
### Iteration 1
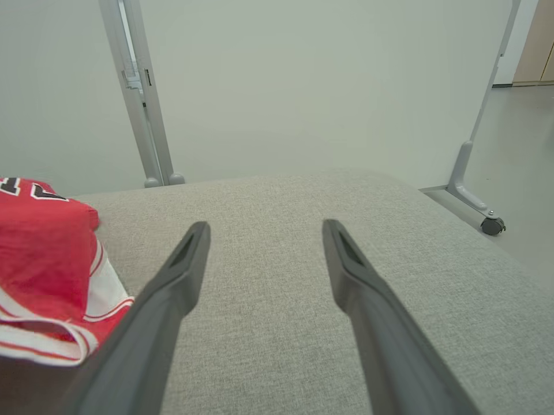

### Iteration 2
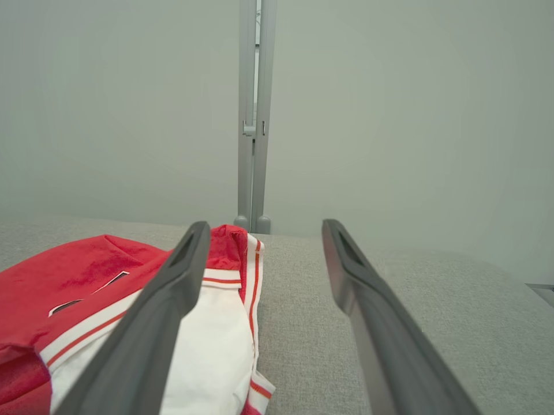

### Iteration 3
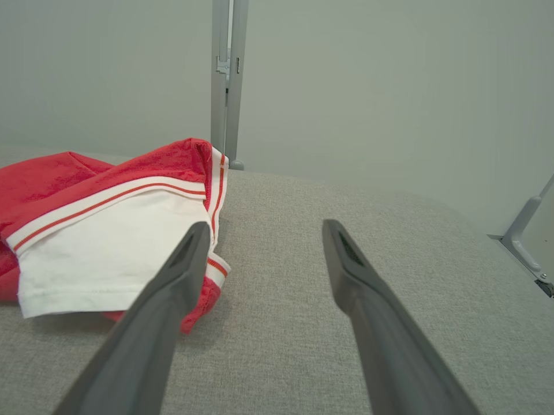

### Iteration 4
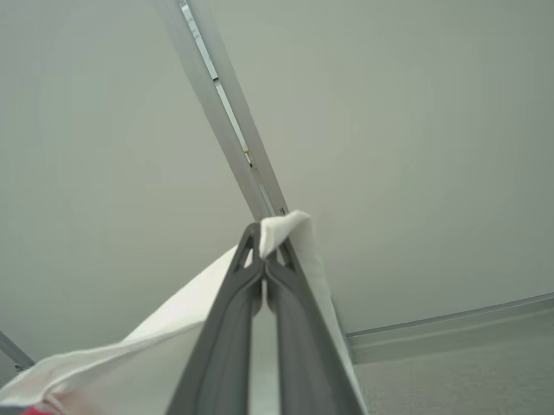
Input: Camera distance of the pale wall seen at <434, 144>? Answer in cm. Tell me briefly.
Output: Estimated at 47.0 cm.
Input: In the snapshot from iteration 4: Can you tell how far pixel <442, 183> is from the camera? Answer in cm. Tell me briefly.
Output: 49.8 cm.
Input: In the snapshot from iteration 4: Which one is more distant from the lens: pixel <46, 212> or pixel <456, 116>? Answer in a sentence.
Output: Pixel <46, 212> is farther.
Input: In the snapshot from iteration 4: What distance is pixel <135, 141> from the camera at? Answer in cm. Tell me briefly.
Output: Estimated at 47.7 cm.
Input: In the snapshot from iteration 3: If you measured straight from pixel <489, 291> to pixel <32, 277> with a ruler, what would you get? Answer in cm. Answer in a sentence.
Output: I'd say 41.0 cm.
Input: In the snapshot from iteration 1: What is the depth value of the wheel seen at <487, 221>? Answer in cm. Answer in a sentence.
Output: The camera is 96.3 cm from the wheel seen at <487, 221>.
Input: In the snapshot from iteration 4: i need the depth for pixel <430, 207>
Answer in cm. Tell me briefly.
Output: Roughly 51.9 cm from the viewpoint.
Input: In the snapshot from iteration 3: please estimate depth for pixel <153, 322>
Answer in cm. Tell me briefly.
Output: Depth: 6.7 cm.
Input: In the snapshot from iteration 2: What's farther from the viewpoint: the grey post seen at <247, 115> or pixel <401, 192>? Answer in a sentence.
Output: Pixel <401, 192> lies farther out.
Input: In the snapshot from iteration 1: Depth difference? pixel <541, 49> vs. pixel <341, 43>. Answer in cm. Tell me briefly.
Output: by 229.2 cm
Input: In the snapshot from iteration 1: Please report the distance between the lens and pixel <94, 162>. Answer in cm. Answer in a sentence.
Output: It's roughly 63.0 cm from the lens.
